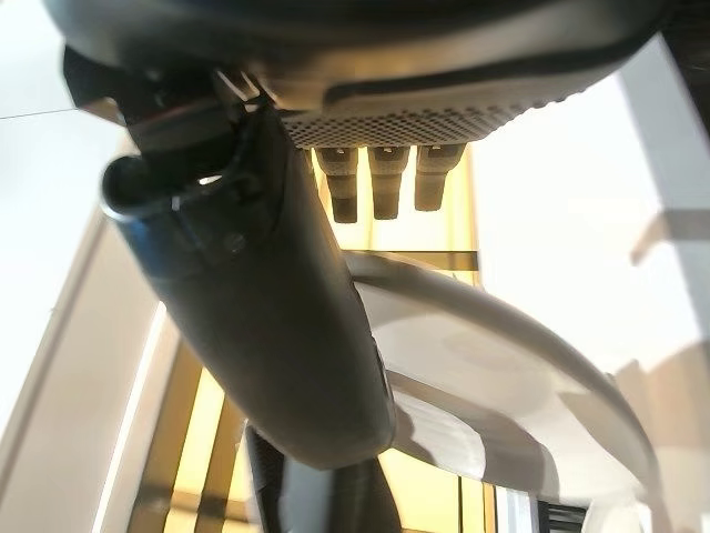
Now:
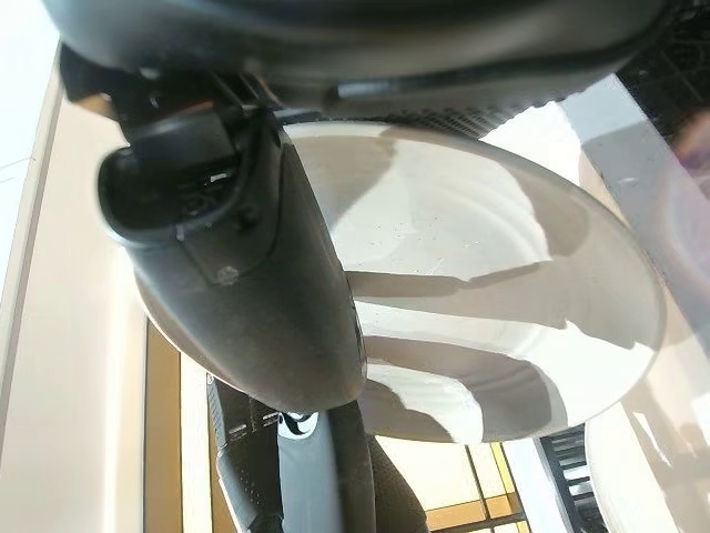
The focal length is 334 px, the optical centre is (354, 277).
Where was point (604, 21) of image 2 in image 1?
on the gripper
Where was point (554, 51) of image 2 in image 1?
on the gripper
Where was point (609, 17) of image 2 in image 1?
on the gripper
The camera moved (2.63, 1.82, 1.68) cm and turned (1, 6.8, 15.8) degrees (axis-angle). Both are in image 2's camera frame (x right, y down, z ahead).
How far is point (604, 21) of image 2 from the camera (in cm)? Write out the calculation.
In image 1: it moves with the camera, so can't triangulate
Depth by eye ≈ 5.4 cm
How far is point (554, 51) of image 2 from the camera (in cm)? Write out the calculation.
In image 1: it moves with the camera, so can't triangulate
Depth by eye ≈ 5.6 cm
